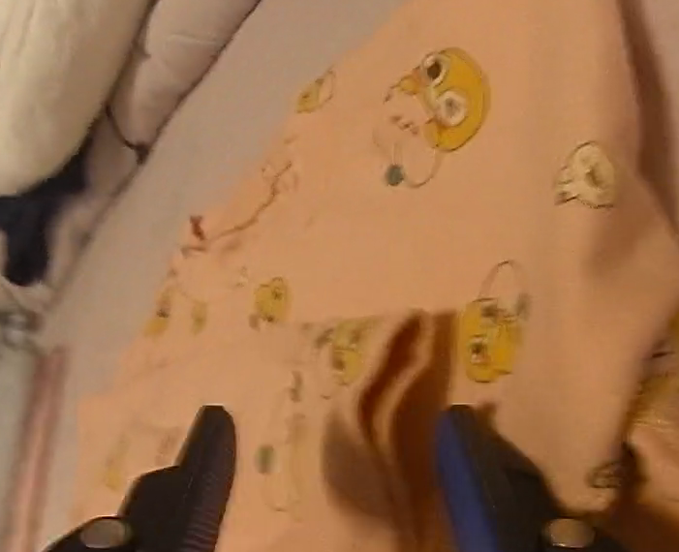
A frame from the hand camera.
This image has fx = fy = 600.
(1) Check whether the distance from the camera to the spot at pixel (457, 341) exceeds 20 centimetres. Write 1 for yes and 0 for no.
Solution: 0
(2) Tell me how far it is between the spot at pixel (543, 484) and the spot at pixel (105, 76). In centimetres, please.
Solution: roughly 41.1 centimetres
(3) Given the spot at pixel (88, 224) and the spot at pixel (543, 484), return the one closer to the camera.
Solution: the spot at pixel (543, 484)
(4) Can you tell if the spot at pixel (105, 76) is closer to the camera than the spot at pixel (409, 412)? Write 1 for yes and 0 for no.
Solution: 0
